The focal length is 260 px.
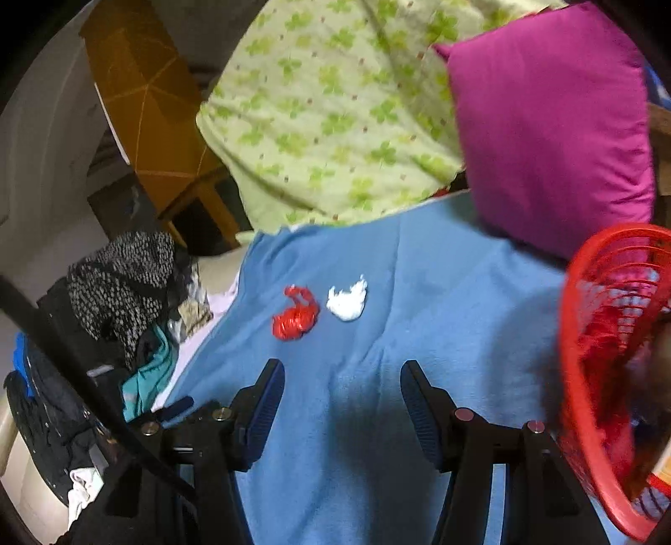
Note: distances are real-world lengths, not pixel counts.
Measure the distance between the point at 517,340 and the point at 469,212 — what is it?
0.381 meters

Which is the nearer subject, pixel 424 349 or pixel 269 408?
pixel 269 408

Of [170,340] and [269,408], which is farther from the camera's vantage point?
[170,340]

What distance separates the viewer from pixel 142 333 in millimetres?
583

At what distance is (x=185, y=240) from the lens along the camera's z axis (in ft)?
3.750

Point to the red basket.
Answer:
[587, 293]

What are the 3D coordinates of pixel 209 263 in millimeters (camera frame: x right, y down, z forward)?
(-570, -139, 1018)

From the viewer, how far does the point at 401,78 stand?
0.613 metres

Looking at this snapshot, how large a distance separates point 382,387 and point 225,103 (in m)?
1.273

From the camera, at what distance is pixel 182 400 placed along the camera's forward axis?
0.940 feet

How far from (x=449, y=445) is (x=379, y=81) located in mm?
1043

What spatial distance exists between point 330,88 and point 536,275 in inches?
37.32

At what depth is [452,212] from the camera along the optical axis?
561 millimetres

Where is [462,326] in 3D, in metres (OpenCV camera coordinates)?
(0.155, 0.040, 0.298)

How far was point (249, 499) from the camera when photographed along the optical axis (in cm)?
23.0

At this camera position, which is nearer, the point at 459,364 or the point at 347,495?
the point at 347,495

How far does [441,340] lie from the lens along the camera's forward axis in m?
0.297

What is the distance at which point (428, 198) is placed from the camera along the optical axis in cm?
76.4
